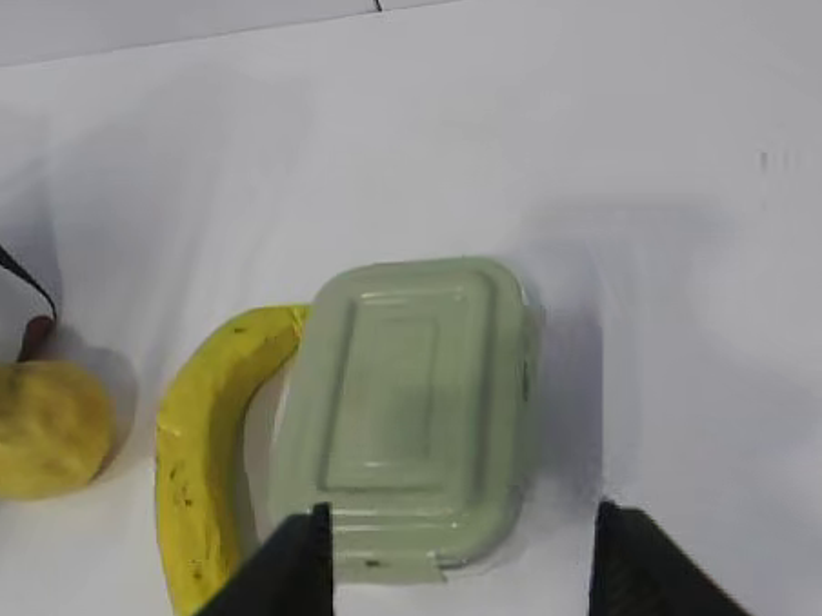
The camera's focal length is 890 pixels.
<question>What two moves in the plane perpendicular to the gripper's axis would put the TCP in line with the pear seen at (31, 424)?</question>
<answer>The sideways and vertical offset from the gripper's axis to the pear seen at (31, 424) is 7.7 inches left and 4.8 inches down.</answer>
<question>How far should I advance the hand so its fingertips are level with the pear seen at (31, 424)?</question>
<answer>About 11.2 inches.</answer>
